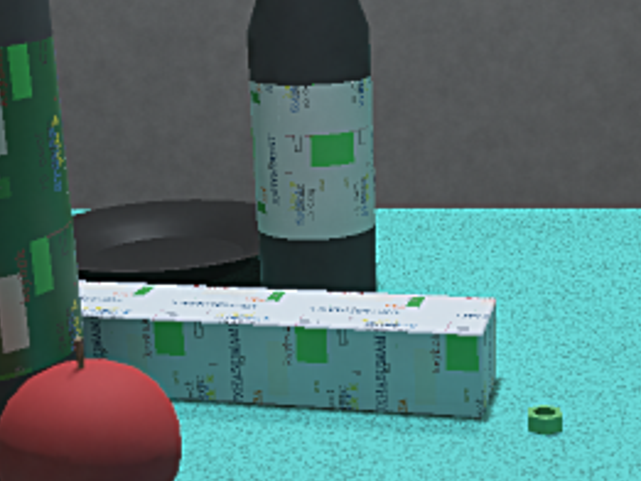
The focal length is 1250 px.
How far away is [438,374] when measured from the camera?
49.1 centimetres

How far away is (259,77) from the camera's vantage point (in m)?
0.602

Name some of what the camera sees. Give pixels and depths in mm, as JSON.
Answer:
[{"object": "plate", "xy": [165, 241], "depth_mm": 757}, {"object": "bottle", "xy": [310, 84], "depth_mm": 591}, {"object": "box", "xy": [300, 347], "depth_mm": 503}]

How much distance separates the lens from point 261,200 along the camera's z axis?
62.2cm

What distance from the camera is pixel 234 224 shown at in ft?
2.509
